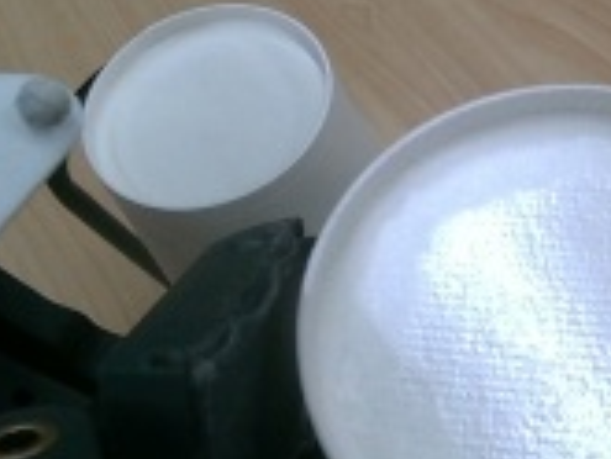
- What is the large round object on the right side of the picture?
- It is a white cup-like container with a shiny, textured round end.
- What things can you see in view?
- Two white round cups, dark gripper parts, wood-grain surface
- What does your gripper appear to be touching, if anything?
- Apparently a white cup
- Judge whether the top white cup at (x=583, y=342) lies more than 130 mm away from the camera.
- no
